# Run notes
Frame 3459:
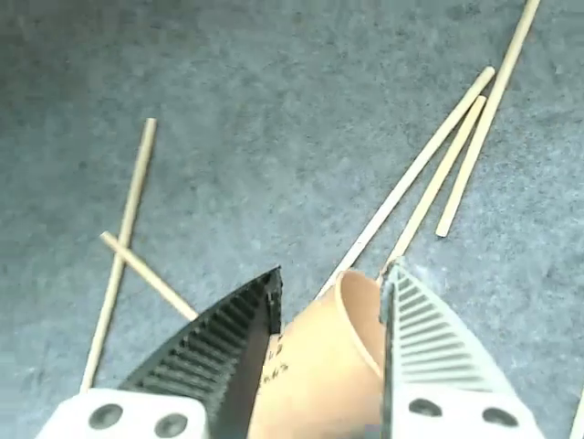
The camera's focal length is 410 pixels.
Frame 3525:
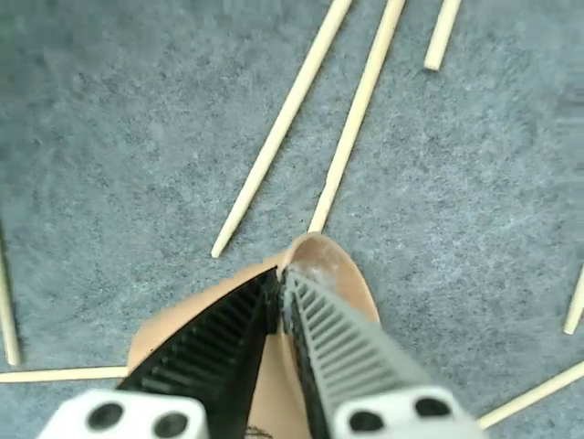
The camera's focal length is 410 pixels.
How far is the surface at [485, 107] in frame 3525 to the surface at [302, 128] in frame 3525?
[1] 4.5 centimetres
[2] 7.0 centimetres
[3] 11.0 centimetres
2
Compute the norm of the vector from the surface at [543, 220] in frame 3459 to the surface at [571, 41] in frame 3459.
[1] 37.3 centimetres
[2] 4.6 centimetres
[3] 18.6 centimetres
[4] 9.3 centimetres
4
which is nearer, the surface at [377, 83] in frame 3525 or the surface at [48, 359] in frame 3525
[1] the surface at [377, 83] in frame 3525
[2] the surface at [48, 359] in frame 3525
1
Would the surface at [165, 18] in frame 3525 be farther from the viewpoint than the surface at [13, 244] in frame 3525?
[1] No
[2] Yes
1
